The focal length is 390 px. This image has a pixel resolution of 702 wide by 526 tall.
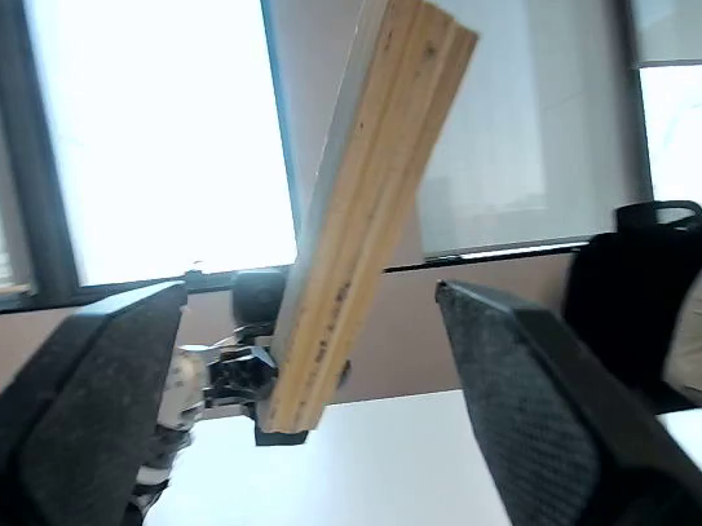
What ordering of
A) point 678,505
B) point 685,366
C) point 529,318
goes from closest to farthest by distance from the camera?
point 678,505
point 529,318
point 685,366

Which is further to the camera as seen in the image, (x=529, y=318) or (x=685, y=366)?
(x=685, y=366)

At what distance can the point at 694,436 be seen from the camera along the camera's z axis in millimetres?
654

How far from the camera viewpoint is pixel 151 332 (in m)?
0.081

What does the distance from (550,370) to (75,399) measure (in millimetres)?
71

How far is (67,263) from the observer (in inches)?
48.75

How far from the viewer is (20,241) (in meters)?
1.187

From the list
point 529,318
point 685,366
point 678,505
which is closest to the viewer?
point 678,505

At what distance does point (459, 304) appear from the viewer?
91mm

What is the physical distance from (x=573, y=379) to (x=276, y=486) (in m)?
0.645

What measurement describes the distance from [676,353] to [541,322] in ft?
4.558

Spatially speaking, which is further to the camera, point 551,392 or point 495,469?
point 495,469

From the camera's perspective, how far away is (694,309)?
3.612 feet

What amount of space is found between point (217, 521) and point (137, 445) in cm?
57.2

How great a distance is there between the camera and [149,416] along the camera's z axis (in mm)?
80

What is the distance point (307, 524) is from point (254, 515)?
80 mm

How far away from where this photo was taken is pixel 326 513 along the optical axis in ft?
1.749

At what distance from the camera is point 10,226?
1.175 m

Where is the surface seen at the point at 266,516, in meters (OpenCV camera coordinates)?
(-0.116, 0.351, 0.532)

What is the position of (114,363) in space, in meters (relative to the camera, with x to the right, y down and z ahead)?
(-0.041, 0.018, 0.066)

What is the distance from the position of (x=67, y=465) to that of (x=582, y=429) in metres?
0.072

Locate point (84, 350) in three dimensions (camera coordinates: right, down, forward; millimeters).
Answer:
(-41, 14, 58)
